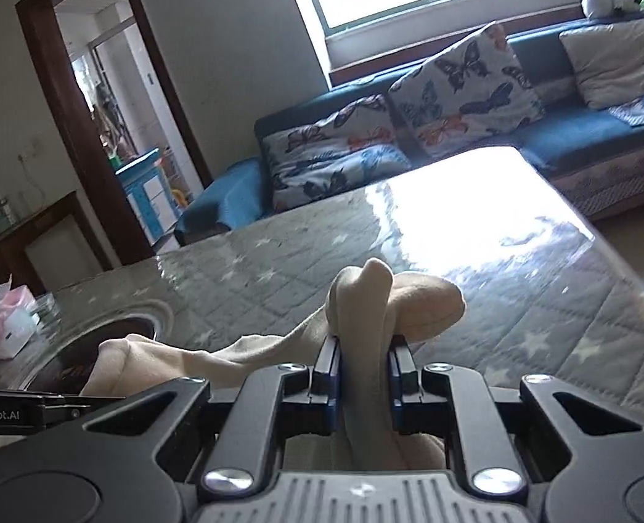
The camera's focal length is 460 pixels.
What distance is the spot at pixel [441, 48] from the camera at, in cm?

214

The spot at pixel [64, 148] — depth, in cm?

243

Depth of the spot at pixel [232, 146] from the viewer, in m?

2.32

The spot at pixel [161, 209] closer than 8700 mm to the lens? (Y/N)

Y

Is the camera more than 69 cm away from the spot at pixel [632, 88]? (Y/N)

Y

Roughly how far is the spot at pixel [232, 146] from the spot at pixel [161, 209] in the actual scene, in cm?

161

